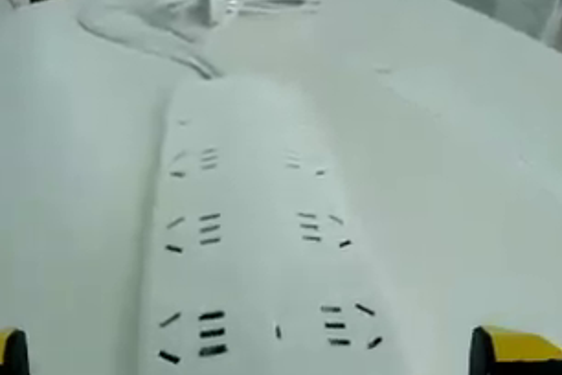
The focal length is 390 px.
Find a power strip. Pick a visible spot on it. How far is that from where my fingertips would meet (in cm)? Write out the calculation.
Where the fingertips would meet: at (281, 328), depth ≈ 12.8 cm
Power strip: at (254, 263), depth ≈ 13.7 cm
Ahead = object depth - fingertip depth = 13.7 - 12.8 = 0.9 cm
Right of the fingertips ≈ -0.9 cm
Down from the fingertips ≈ -2.2 cm
Distance = sqrt(ahead^2 + right^2 + down^2) = sqrt(0.9^2 + (-0.9)^2 + (-2.2)^2) = 2.5 cm
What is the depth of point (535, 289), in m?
0.158
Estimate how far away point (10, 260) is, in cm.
15.8
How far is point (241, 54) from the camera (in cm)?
35.8
